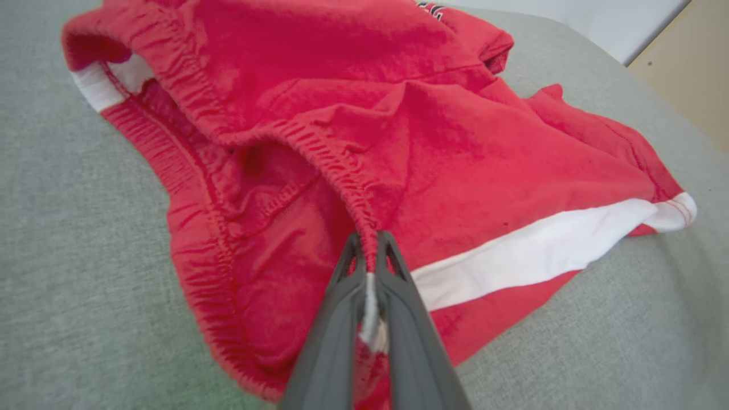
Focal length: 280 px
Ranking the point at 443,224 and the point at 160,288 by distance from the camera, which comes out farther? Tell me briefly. The point at 443,224.
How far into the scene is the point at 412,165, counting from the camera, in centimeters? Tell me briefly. Roughly 15.5 cm.
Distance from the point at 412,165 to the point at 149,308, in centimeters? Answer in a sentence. It comes to 13.3 cm.
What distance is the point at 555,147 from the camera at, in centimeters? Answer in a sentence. It's roughly 18.1 cm from the lens.
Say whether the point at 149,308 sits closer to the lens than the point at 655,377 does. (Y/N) Y
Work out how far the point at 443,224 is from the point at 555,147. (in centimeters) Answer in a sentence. My estimate is 10.7 cm.
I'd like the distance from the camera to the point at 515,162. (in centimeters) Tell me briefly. 17.4 cm, roughly.
